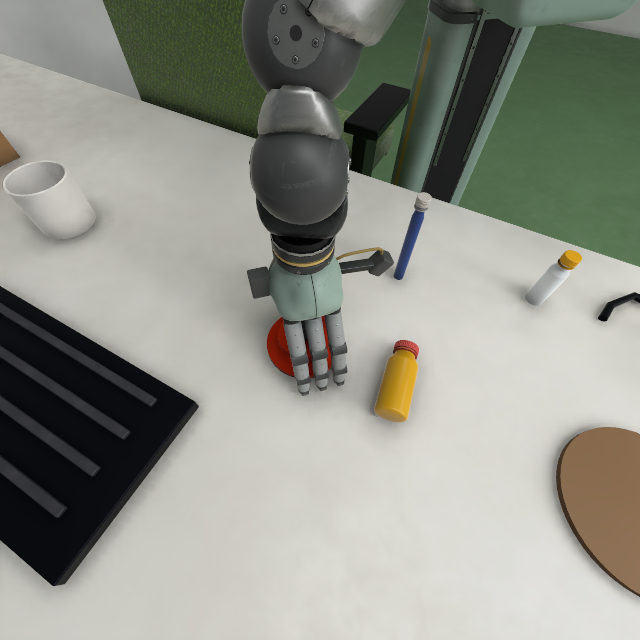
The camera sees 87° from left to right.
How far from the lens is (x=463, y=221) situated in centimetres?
61.7

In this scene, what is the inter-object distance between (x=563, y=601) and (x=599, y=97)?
134.54 inches

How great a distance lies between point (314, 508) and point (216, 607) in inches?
4.82

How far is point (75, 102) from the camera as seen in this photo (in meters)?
0.823

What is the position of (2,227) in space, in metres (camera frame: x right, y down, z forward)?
(-0.551, -0.160, 0.584)

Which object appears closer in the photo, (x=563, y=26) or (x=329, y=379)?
(x=329, y=379)

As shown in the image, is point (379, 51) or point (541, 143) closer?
point (541, 143)

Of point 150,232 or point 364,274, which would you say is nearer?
point 364,274

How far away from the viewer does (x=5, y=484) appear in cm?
35.3

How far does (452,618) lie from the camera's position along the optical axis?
1.036 ft

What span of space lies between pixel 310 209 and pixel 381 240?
368mm

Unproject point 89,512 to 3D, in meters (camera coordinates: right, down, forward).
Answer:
(-0.233, 0.195, 0.341)

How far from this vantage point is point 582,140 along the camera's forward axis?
2.160 metres

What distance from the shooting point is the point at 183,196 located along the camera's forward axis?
0.639 m

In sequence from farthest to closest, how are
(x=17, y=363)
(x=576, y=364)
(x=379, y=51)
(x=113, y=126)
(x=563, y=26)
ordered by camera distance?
1. (x=563, y=26)
2. (x=379, y=51)
3. (x=113, y=126)
4. (x=576, y=364)
5. (x=17, y=363)

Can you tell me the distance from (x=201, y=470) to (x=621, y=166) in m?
2.752

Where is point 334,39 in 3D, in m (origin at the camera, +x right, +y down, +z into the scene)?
(0.008, -0.154, 0.186)

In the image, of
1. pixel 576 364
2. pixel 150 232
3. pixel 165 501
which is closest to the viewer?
pixel 165 501

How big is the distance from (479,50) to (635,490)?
32.74 inches

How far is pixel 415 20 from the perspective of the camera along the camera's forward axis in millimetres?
3288

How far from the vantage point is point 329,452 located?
1.293 ft

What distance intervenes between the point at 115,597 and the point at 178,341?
277 mm

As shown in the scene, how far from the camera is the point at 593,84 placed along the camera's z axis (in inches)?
102.46
